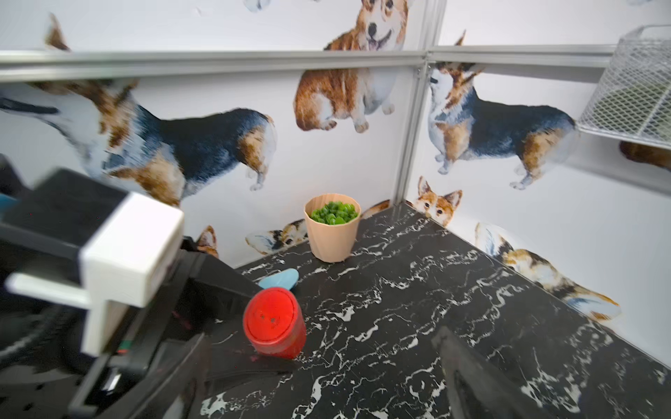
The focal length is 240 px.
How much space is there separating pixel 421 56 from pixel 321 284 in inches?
23.48

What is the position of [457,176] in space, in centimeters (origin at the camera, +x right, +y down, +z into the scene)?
(37.1, -9.4, 66.1)

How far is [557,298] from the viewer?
52.2 cm

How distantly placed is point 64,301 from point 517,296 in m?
0.667

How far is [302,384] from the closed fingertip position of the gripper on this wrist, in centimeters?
34.9

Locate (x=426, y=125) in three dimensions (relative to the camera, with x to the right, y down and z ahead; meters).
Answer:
(0.297, -0.239, 0.692)

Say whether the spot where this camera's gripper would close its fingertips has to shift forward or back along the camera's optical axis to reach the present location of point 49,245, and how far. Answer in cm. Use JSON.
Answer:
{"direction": "back", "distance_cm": 2.2}

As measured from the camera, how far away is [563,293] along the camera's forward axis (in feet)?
1.702

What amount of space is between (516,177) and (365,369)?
1.704ft

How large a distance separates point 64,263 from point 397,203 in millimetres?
823

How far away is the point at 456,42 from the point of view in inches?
22.49

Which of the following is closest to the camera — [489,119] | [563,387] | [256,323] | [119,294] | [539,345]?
[119,294]

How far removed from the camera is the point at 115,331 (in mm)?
129

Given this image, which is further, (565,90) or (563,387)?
(565,90)

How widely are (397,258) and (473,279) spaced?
0.558ft

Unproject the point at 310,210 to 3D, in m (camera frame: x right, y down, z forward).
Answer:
(-0.038, -0.005, 0.582)

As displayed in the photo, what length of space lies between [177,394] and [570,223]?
0.694 m

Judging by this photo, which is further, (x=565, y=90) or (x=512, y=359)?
(x=565, y=90)

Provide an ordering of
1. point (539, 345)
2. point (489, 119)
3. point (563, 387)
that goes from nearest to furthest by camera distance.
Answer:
point (563, 387), point (539, 345), point (489, 119)

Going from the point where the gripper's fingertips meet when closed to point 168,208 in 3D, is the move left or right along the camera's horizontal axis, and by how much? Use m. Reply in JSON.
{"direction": "left", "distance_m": 0.068}

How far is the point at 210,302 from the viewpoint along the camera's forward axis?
6.71 inches

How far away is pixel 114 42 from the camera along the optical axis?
1.162 ft

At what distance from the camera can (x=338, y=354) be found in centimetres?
7.8

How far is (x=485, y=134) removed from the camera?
57.5 cm

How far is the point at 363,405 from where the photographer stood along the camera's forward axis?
35.0 cm

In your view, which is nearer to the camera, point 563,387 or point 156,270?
point 156,270

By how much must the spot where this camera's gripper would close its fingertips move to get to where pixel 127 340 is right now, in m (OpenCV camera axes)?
(-0.109, 0.015, 0.033)
